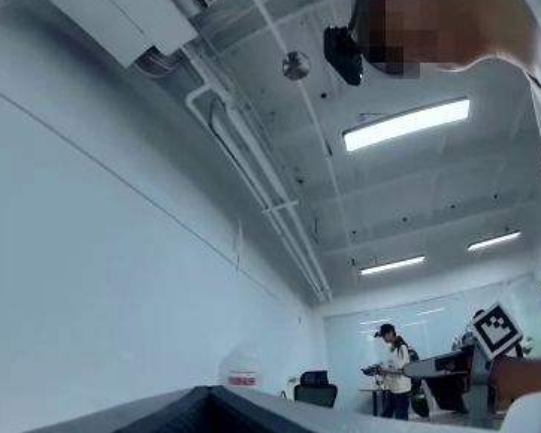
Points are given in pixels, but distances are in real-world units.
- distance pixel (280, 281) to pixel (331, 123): 2.263 m.
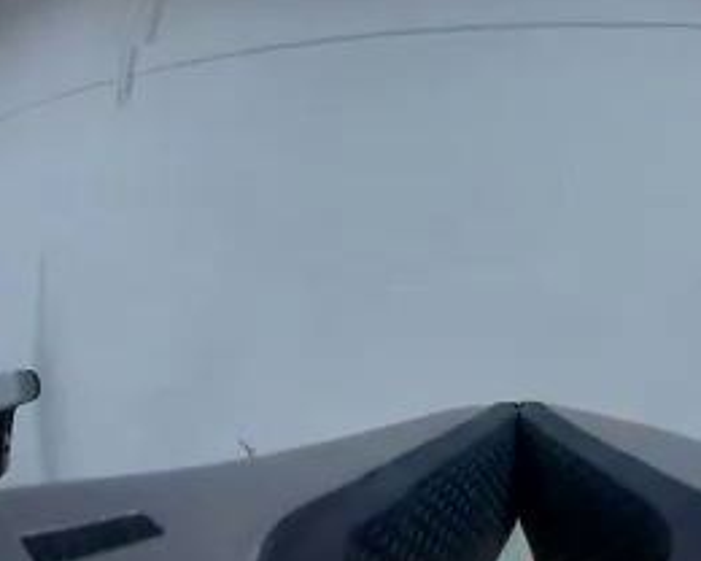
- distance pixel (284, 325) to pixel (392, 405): 0.385 m.
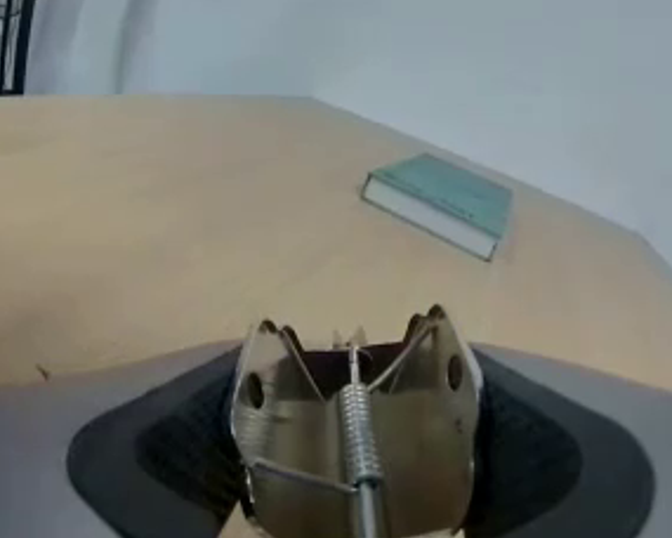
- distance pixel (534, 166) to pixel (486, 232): 0.602 m.
